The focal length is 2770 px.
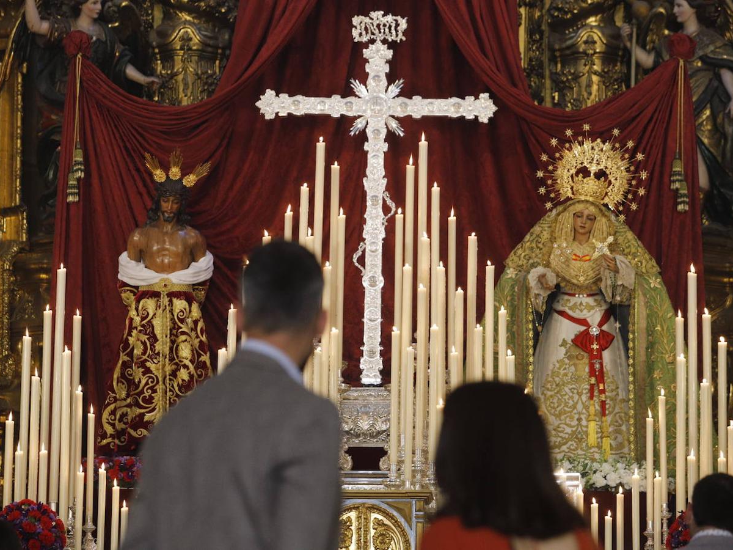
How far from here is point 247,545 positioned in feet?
17.4

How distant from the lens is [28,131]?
1776 cm

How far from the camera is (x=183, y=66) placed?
57.8ft

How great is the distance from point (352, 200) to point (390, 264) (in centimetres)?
46

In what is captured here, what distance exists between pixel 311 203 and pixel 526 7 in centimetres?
193

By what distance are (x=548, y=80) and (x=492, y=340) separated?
526cm

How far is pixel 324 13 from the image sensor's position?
1745 cm

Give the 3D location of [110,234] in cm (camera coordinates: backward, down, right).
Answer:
(-1662, -24, -153)

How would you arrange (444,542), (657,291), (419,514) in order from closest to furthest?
(444,542) < (419,514) < (657,291)

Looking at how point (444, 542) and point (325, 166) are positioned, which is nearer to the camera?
point (444, 542)

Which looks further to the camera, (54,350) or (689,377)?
(54,350)

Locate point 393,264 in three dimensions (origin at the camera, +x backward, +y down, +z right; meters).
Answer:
(-17.25, -0.06, 0.17)

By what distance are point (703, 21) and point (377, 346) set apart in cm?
361

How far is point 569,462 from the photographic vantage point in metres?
14.9

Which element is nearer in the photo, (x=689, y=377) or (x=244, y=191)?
(x=689, y=377)

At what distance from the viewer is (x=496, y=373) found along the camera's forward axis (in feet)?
48.8

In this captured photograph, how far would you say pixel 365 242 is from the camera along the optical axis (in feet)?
52.5

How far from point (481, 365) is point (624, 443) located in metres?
2.68

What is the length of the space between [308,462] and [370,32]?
1173 cm

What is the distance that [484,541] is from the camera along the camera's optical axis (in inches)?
213

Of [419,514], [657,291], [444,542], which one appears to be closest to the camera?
[444,542]

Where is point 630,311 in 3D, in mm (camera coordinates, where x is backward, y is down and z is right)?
(-15589, 208, 1482)

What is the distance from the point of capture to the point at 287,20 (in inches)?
648
